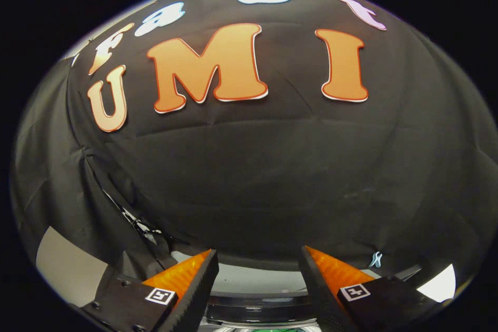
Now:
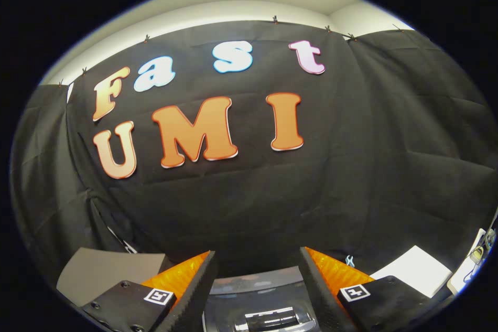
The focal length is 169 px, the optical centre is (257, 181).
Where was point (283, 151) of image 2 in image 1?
[338, 102]
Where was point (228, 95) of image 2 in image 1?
[257, 22]
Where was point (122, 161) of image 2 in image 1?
[112, 111]
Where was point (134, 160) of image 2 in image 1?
[124, 107]
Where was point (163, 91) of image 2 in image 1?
[167, 29]
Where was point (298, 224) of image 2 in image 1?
[338, 207]
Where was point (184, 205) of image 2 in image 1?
[186, 166]
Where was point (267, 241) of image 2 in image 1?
[292, 224]
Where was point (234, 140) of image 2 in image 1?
[262, 75]
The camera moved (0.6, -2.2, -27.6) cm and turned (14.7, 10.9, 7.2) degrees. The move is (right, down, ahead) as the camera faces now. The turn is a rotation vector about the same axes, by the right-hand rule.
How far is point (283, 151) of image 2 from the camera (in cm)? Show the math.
Same point in image 1: (338, 102)
Lens distortion: too large to triangulate
Estimated depth ~ 79.7 cm
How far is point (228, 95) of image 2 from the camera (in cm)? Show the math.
Same point in image 1: (257, 22)
Lens distortion: too large to triangulate
Estimated depth ~ 66.0 cm
